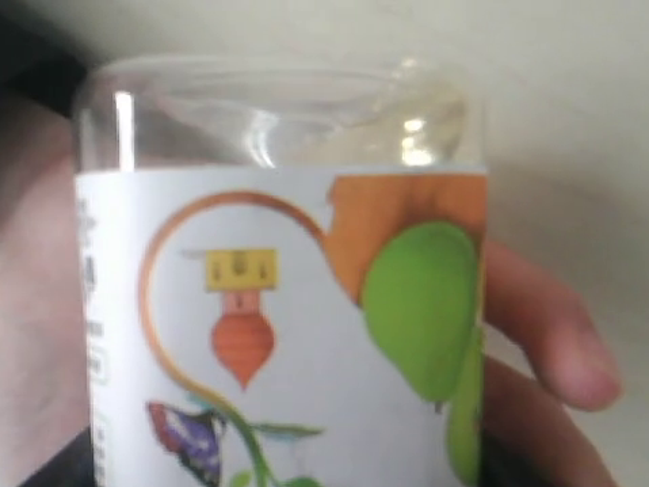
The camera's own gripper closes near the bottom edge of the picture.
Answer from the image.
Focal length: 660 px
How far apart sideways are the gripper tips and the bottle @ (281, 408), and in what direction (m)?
0.003 metres left
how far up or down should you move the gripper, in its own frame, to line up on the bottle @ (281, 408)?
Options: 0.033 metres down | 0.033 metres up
0.033 metres up
